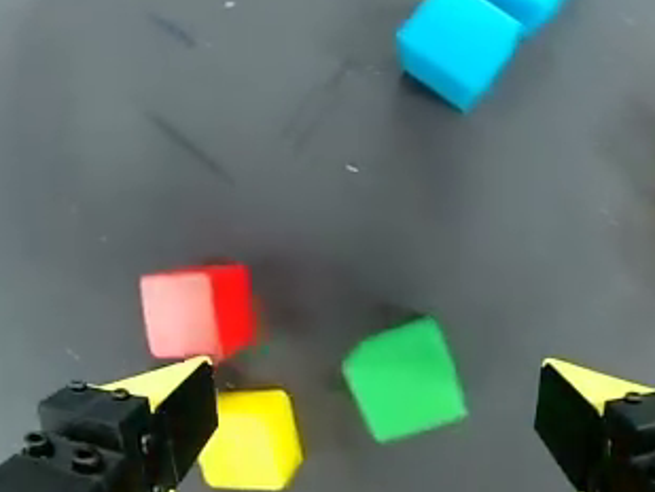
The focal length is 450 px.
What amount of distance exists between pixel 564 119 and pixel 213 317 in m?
0.14

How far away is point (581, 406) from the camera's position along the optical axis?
0.249 feet

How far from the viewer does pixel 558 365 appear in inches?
3.62

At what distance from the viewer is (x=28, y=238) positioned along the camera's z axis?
201mm

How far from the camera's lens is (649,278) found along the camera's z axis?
0.14 metres

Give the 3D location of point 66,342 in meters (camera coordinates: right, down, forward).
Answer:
(-0.133, 0.051, 0.196)

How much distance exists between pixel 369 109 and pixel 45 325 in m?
0.19

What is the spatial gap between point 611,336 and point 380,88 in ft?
0.43

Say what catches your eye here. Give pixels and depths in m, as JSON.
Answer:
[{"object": "red cube", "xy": [198, 312], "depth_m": 0.147}, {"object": "green cube", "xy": [403, 378], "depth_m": 0.131}, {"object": "yellow cube", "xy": [255, 440], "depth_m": 0.144}]

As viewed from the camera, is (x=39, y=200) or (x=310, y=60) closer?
(x=310, y=60)

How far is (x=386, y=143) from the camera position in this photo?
160mm

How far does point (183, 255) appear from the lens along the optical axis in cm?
17.9

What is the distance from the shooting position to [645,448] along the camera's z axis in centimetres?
5.5

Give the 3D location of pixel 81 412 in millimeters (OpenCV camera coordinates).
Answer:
(-47, 32, 72)

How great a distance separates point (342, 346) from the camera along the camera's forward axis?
16.5 centimetres

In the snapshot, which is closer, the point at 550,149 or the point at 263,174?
the point at 550,149

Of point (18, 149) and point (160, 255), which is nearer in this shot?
point (160, 255)

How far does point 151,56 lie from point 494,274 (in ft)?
0.57
